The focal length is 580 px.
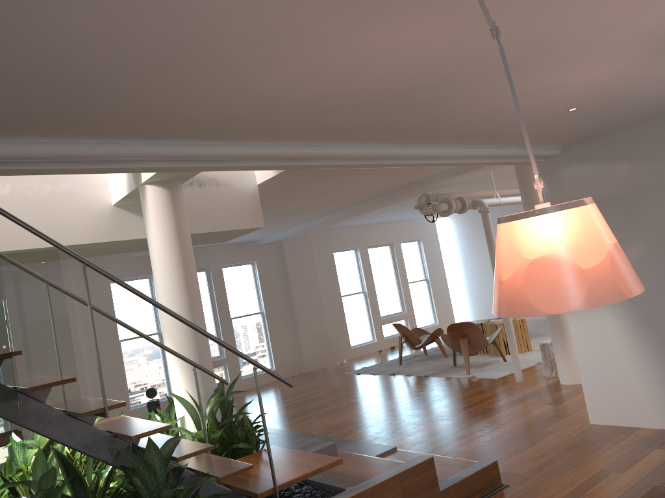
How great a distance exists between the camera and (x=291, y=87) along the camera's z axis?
2302mm

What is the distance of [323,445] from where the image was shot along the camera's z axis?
4372mm

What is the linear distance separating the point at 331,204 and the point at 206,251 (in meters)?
3.40

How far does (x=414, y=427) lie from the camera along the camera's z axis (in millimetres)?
5811

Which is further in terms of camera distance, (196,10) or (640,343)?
(640,343)

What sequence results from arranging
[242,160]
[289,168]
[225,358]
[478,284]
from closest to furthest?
[242,160], [289,168], [225,358], [478,284]

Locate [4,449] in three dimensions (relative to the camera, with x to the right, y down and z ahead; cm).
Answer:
(-125, 76, 219)

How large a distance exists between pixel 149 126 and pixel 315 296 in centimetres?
942

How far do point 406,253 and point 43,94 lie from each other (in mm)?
12279

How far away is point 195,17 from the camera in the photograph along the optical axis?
5.30 ft

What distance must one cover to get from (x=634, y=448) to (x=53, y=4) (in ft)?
14.6

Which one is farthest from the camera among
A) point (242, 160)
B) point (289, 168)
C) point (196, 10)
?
point (289, 168)

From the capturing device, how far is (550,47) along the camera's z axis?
94.4 inches

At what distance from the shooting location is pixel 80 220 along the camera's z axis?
474 centimetres

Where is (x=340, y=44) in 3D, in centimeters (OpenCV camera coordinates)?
(3, -70, 198)

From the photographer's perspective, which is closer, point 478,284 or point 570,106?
point 570,106

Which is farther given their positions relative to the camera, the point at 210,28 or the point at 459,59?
the point at 459,59

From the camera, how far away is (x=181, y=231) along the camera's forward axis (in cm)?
438

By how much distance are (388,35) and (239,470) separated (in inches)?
89.1

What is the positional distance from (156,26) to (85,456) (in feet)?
11.4

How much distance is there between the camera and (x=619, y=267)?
130cm

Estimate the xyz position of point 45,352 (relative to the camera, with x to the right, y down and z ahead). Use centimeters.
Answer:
(-227, 82, 455)

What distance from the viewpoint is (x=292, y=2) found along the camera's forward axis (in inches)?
64.4
